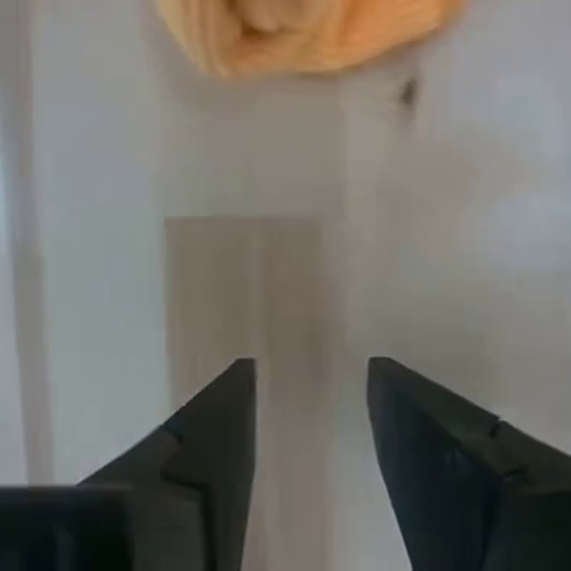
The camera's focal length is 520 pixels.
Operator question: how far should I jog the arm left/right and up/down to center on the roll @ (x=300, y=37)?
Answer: Left: 0.3 cm, up: 6.7 cm
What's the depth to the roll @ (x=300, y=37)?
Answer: Approximately 10.9 cm
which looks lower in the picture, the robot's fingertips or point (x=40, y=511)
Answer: Point (x=40, y=511)
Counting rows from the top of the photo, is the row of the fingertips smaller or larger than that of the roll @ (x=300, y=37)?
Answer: Larger
